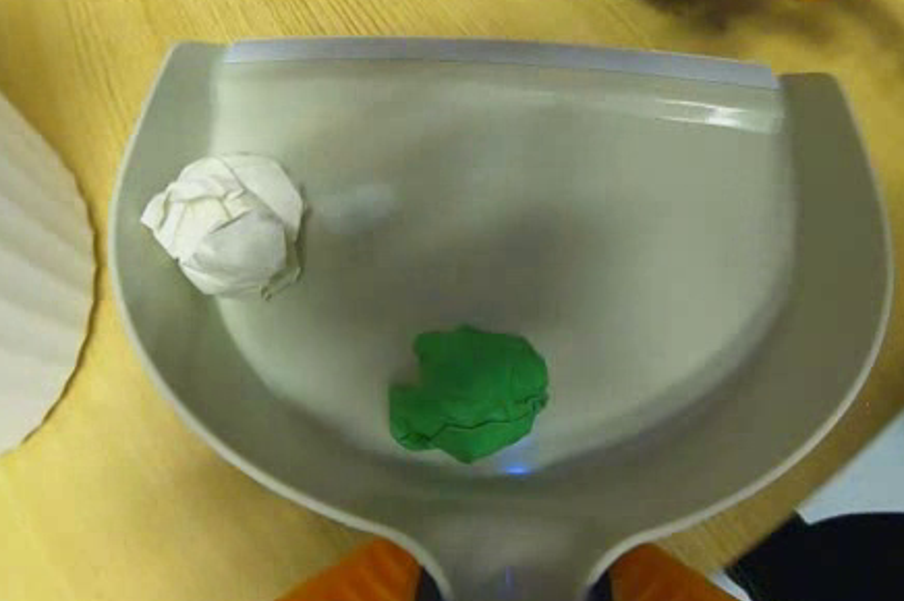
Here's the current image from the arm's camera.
(1) If you reflected this image in a mirror held along its side edge, would the reflection show the grey dustpan to the left or right of the crumpled white paper ball?
Solution: Left
(2) To tow the grey dustpan farther from the crumpled white paper ball, which way should the robot drag it, left or right?
Solution: Right
